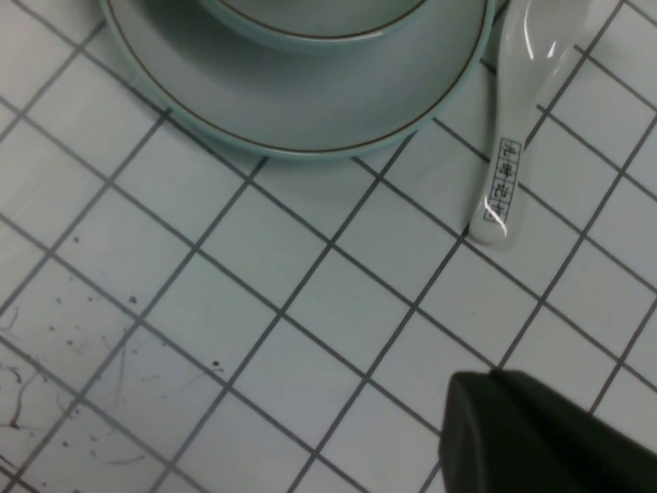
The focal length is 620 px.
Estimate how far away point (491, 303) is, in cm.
29.0
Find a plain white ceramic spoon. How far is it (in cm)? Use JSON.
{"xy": [543, 24], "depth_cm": 29.1}
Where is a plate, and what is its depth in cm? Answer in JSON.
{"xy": [294, 107], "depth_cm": 28.0}
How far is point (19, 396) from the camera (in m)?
0.256
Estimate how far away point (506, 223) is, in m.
0.289
